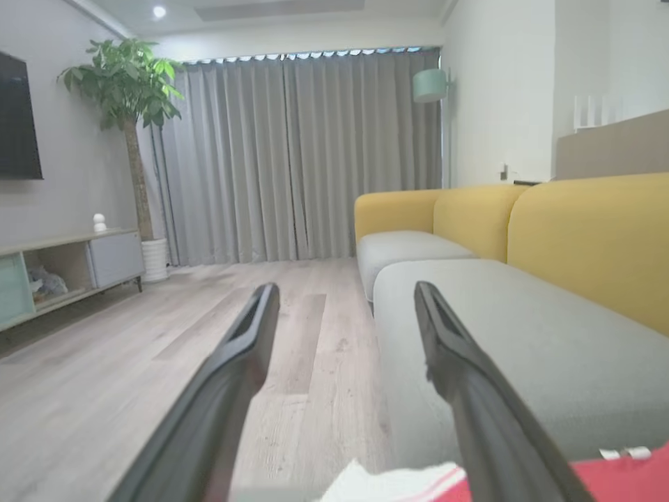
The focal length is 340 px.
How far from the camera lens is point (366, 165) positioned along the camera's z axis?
350.1 cm

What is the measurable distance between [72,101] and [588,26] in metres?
3.231

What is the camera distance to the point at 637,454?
329 millimetres

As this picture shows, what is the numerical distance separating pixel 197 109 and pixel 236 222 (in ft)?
3.844

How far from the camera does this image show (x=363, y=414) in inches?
39.50

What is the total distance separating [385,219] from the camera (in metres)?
2.736

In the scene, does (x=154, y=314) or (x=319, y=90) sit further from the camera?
(x=319, y=90)

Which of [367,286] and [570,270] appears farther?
[367,286]

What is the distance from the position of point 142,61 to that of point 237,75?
919 millimetres

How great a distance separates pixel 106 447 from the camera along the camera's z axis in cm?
91.9

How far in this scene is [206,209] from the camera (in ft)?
11.756

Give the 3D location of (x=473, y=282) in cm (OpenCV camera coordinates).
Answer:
(44.0, 10.0, 106.1)

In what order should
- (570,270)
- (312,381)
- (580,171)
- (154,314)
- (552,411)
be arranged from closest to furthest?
(552,411)
(570,270)
(312,381)
(580,171)
(154,314)

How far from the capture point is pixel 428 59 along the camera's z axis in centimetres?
336.7

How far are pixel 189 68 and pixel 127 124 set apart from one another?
1.003 m

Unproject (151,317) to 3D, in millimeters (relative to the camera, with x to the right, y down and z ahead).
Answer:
(-1083, 395, 2014)

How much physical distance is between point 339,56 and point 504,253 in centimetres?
275.4

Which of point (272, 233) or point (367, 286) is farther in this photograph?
point (272, 233)

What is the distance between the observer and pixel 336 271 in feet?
9.792

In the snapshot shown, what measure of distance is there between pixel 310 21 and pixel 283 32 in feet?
0.882

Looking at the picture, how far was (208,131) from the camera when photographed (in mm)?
3482

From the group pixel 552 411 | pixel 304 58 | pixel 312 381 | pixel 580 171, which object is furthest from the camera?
pixel 304 58

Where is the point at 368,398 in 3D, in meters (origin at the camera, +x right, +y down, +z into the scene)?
(0.110, 0.483, 1.089)
